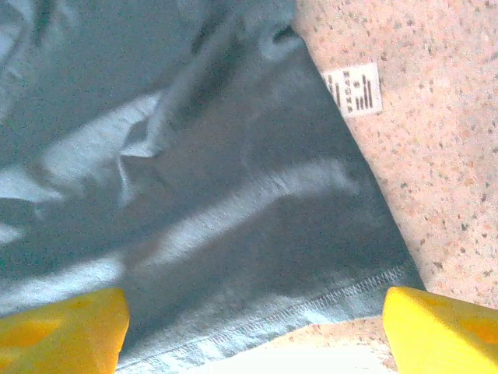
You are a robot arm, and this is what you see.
If a horizontal line swept down the image from its top edge, which would it touch first, the hem at (311, 305) or the white care label at (354, 89)?
A: the white care label
B: the hem
=> A
Suppose the photo is turned upside down. Does the white care label at (354, 89) end up nearer the bottom than the hem at (311, 305)?
A: no
B: yes
=> B
